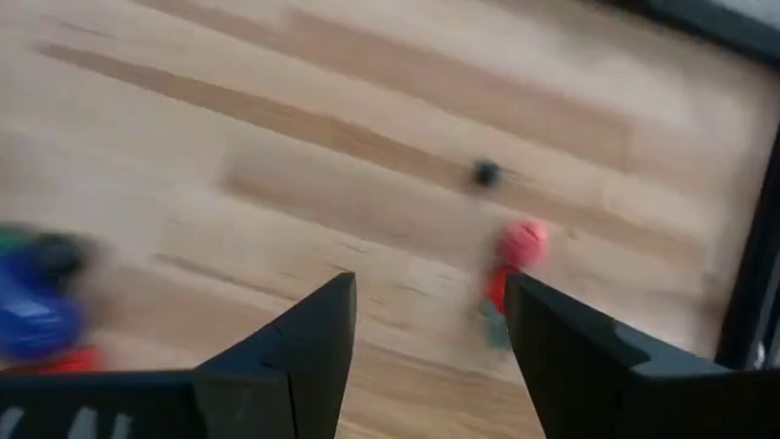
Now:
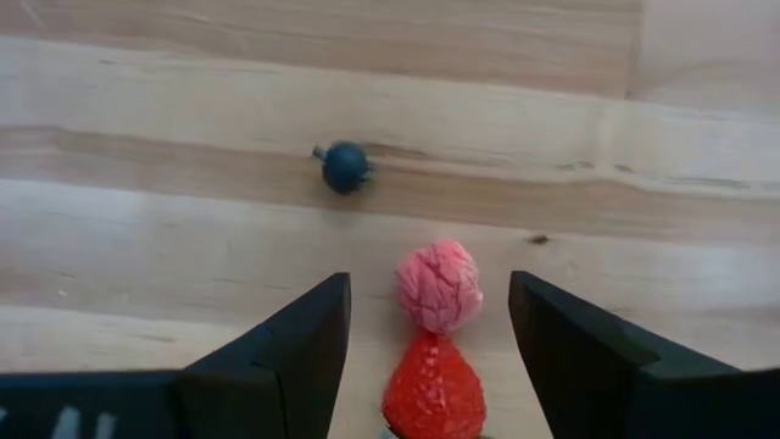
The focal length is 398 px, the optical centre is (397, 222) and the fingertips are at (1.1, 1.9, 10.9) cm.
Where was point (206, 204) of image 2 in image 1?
[405, 177]
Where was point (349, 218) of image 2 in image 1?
[478, 201]
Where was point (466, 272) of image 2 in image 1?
[541, 241]
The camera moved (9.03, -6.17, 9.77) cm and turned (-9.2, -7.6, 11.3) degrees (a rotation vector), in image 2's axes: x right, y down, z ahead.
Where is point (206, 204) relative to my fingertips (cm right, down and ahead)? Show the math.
In image 1: (405, 177)
Lens distortion: small
With the camera's turn undone = (405, 177) rotated by (9.2, 7.6, -11.3) degrees = (443, 104)
Disparity in x = 443 - 206 = 237 px
Pixels from centre = 443 - 397 = 46 px
Depth = (focal length * move right - pixels from centre * move ahead) / disparity = (398 * 9.03 - 46 * 9.77) / 237 = (3593.94 - 449.42) / 237 = 3144.52 / 237 = 13.3 cm
Right of the camera = (x - centre x) * depth / focal length = (206 - 397) * 13.3 / 398 = -6.4 cm
Down from the camera = (y - centre y) * depth / focal length = (204 - 222) * 13.3 / 398 = -0.6 cm
Offset = (right, down, depth) - fingertips = (-6.4, -0.6, 13.3) - (1.1, 1.9, 10.9) = (-7.5, -2.5, 2.4) cm
Between the fingers? no
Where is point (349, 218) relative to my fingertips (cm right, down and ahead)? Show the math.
In image 1: (478, 201)
Lens distortion: small
With the camera's turn undone = (478, 201) rotated by (9.2, 7.6, -11.3) degrees = (525, 112)
Disparity in x = 525 - 349 = 176 px
Pixels from centre = 525 - 397 = 128 px
Depth = (focal length * move right - pixels from centre * move ahead) / disparity = (398 * 9.03 - 128 * 9.77) / 176 = (3593.94 - 1250.56) / 176 = 2343.38 / 176 = 13.3 cm
Right of the camera = (x - centre x) * depth / focal length = (349 - 397) * 13.3 / 398 = -1.6 cm
Down from the camera = (y - centre y) * depth / focal length = (218 - 222) * 13.3 / 398 = -0.1 cm
Offset = (right, down, depth) - fingertips = (-1.6, -0.1, 13.3) - (1.1, 1.9, 10.9) = (-2.7, -2.0, 2.4) cm
Between the fingers? no
